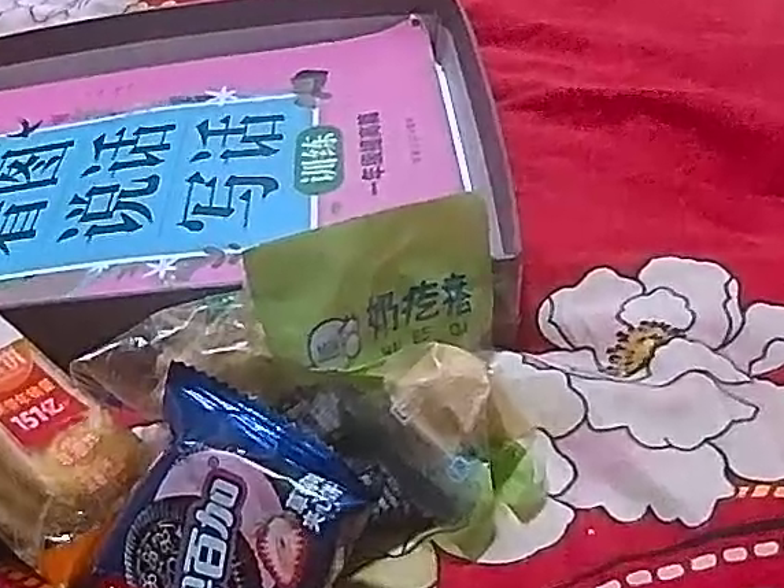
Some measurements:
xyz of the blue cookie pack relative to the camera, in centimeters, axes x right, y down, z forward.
(-3.5, 4.6, 18.3)
